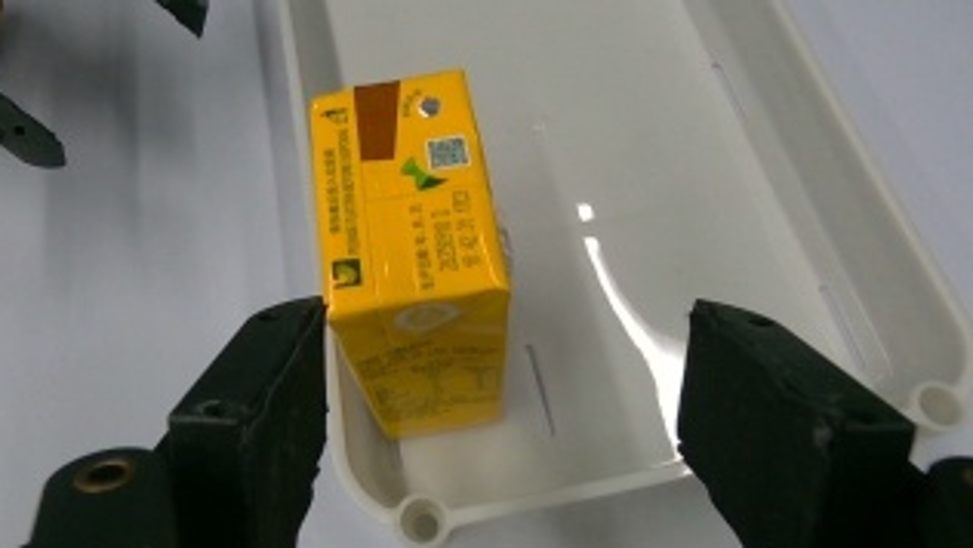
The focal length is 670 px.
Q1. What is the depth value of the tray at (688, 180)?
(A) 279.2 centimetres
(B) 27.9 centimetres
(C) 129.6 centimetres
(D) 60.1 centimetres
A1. (B)

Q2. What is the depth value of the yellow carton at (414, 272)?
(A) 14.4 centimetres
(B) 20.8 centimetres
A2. (A)

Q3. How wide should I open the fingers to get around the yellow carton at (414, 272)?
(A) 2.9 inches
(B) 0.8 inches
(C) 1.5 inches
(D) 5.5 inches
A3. (C)

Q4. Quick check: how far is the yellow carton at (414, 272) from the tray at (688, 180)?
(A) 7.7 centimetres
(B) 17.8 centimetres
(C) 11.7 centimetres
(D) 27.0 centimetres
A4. (B)

